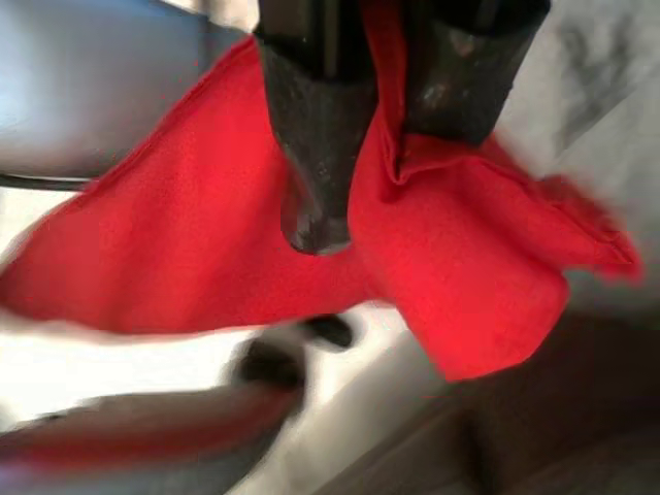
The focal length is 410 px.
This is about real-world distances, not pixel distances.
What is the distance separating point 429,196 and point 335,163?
0.015m

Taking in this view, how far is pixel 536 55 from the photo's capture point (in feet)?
2.194

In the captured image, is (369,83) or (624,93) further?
(624,93)

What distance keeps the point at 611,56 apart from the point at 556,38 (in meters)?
0.089

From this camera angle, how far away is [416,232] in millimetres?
64

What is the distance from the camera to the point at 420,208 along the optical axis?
0.063m

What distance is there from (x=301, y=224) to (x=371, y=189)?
14 millimetres

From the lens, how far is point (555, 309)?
0.064 m

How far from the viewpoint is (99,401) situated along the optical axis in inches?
7.24

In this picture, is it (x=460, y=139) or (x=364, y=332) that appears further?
(x=364, y=332)

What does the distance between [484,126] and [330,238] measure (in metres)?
0.029

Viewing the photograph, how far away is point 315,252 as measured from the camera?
0.071 meters

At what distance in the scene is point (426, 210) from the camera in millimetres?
62

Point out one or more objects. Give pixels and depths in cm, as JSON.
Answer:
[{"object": "red pillow", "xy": [454, 259], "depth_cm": 6.4}]

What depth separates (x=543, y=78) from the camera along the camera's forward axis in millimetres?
671

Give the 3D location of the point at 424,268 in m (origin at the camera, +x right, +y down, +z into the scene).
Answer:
(0.015, 0.003, 0.066)

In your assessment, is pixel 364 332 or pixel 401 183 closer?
pixel 401 183

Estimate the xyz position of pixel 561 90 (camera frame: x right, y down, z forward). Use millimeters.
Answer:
(380, -266, 666)
